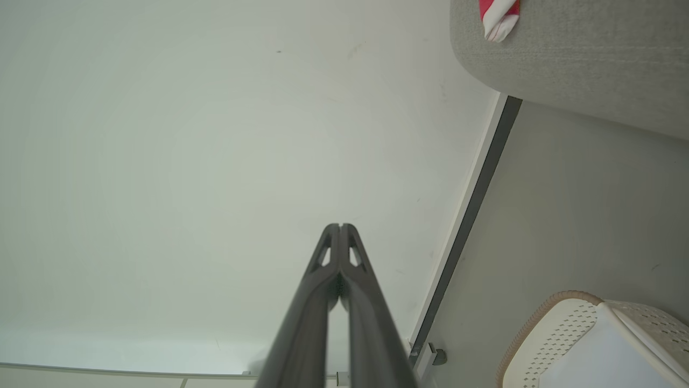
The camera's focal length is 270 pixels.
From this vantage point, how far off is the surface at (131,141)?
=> 25.1 inches
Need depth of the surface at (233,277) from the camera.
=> 34.4 inches
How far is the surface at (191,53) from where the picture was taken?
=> 21.7 inches
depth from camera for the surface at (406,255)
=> 34.2 inches
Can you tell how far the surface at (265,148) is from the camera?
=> 26.2 inches
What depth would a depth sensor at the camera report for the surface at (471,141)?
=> 27.1 inches
